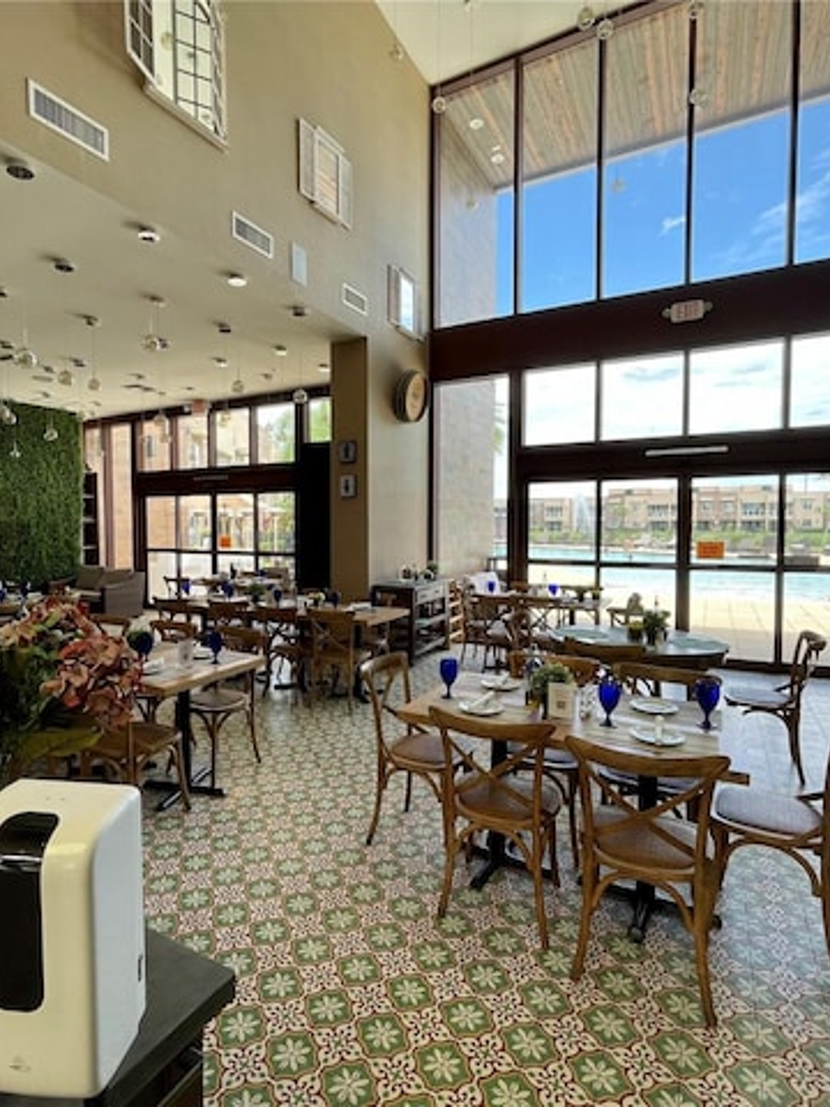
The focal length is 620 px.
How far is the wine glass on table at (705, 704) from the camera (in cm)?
268.1
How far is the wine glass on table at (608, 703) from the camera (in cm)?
268.8
